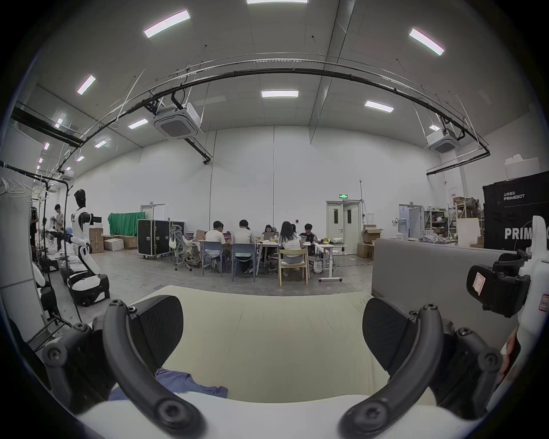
**Question:** camera to point (189, 347) distance pls
Give it in meters.
**Answer:** 0.59 m

**Question:** In three-dimensional space, how far apart are point (298, 261) and point (231, 209) (meters)?
**Answer:** 4.00 m

**Question:** how far is it point (366, 131) to point (214, 159)
Give it in meters.
**Answer:** 7.08 m

**Question:** Point (366, 131) and point (367, 262): which is further from the camera?
**Answer:** point (366, 131)

**Question:** If I'm looking through this camera, how far away is point (231, 209) (meters)?
**Answer:** 6.18 m

